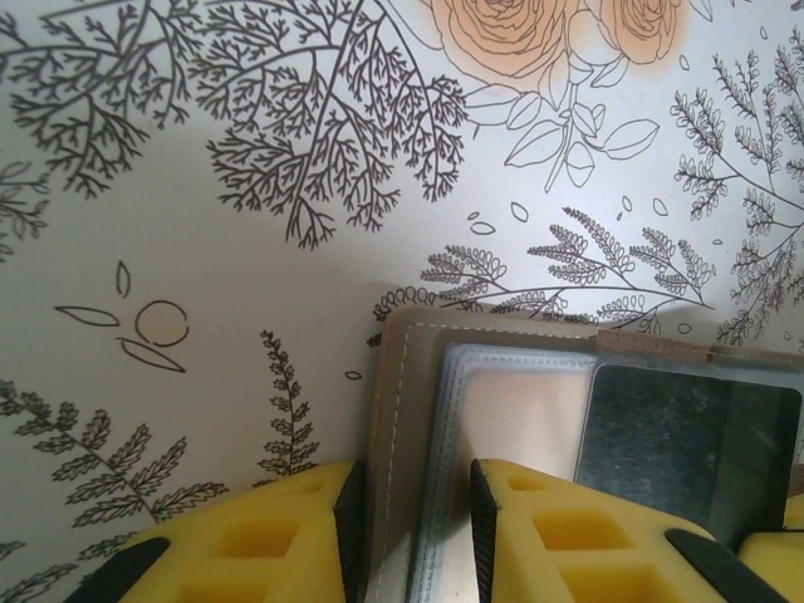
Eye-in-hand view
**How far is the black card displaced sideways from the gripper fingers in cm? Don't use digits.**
Right by eight centimetres

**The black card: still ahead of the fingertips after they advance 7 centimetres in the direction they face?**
No

